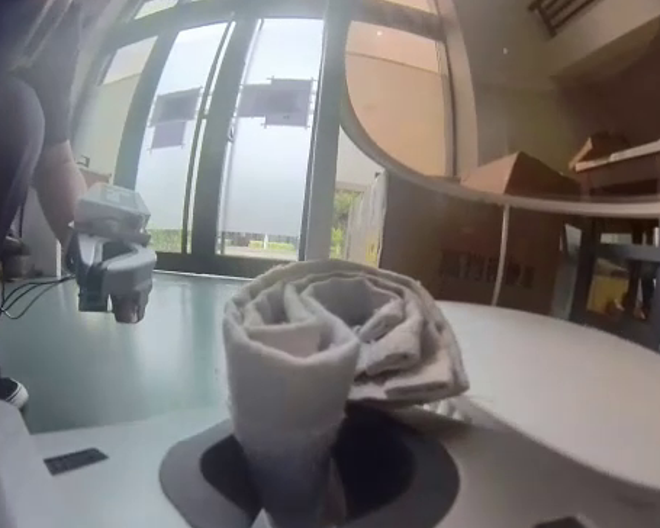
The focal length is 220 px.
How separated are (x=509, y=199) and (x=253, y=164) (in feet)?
4.955

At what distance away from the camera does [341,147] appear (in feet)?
4.946

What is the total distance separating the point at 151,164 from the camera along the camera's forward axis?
1.371 m

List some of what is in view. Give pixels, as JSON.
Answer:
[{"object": "rolled cloth", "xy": [328, 335]}]

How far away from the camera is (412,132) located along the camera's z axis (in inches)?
62.27

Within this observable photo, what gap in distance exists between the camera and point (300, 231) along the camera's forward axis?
1.522m

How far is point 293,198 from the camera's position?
1502 millimetres

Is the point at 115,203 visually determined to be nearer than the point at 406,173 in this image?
Yes

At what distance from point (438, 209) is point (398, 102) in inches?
62.23

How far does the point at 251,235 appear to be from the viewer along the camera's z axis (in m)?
1.490

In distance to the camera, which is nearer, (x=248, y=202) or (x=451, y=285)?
(x=451, y=285)

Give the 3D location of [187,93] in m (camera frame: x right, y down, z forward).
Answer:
(-1.130, -1.441, 1.354)

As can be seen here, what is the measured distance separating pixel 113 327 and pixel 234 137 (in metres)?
1.479

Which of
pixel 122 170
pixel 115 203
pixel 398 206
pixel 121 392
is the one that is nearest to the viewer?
pixel 115 203

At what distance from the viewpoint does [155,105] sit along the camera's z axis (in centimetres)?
133.2

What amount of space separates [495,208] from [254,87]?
1812mm

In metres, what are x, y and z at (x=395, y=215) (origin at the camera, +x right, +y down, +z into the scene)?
(0.160, -0.120, 0.528)

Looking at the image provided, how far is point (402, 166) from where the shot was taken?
1.303ft
